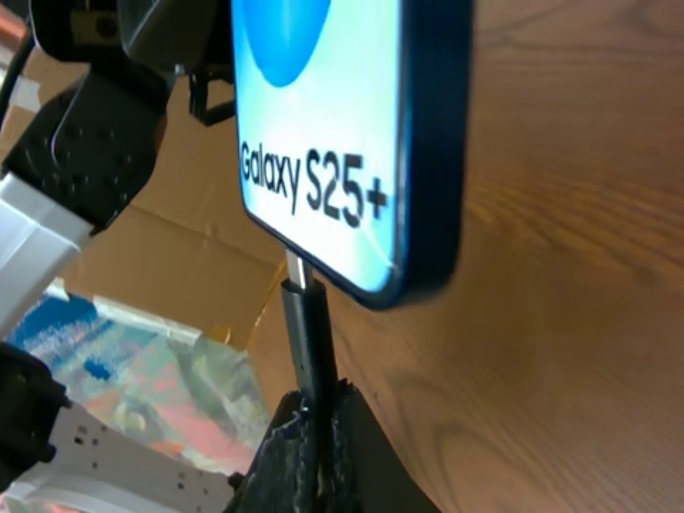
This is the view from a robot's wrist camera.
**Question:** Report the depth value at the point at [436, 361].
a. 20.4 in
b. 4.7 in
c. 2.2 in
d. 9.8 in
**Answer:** a

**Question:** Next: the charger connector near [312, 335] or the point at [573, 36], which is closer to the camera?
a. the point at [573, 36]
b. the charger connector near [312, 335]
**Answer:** b

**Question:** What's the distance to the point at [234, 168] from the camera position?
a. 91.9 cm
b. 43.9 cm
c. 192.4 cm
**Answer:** a

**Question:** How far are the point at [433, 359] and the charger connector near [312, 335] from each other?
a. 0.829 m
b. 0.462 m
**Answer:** b

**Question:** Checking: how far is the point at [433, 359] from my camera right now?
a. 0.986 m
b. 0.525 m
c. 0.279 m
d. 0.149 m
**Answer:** b

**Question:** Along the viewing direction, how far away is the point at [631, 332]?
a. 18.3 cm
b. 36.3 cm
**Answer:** b

